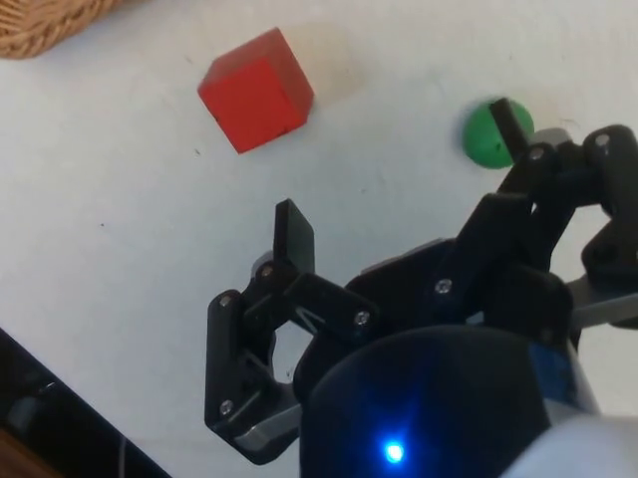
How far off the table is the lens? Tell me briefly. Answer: The camera is at 381 millimetres.
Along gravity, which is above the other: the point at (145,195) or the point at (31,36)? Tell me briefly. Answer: The point at (31,36) is higher.
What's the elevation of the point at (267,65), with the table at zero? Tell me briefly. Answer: Its height is 49 millimetres.
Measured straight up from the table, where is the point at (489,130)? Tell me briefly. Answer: It's 36 millimetres up.
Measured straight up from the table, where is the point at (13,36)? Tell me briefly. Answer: It's 58 millimetres up.
